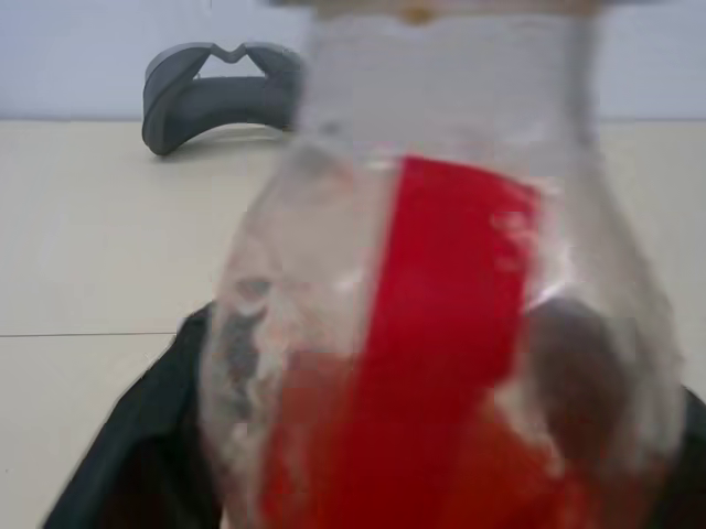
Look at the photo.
range to the spot at <226, 53>: 38.7 centimeters
range to the spot at <185, 56>: 37.1 centimeters
range to the spot at <509, 462>: 5.8 centimeters
range to the spot at <47, 337>: 20.8 centimeters
range to the spot at <148, 106>: 38.7 centimeters
the spot at <148, 106> distance from the spot at <509, 462>: 42.2 centimeters
distance between the spot at <226, 53> and the spot at <47, 337>: 29.0 centimeters
